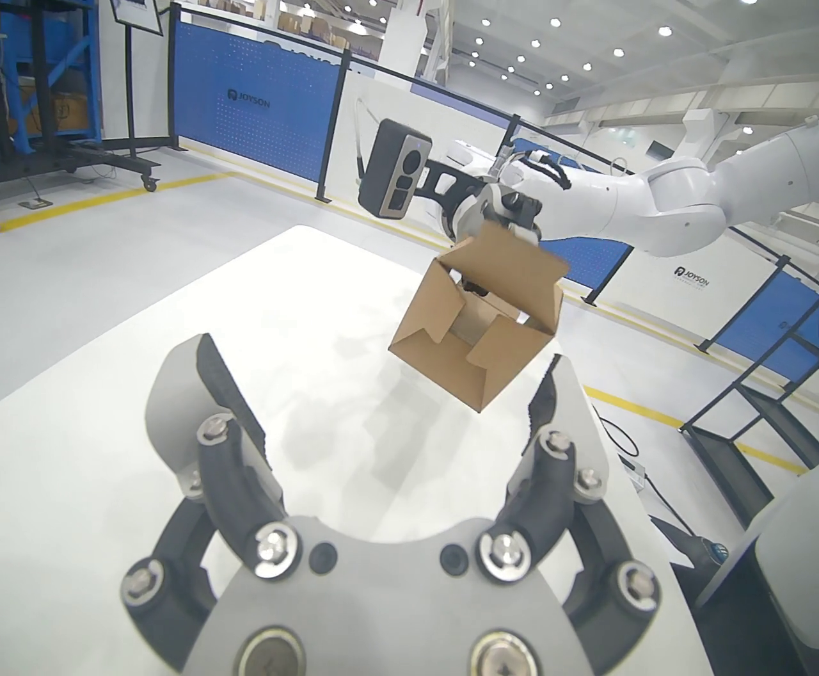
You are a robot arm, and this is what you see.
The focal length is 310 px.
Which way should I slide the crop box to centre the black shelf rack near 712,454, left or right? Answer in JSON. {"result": "right"}
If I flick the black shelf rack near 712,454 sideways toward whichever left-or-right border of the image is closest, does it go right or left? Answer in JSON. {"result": "right"}
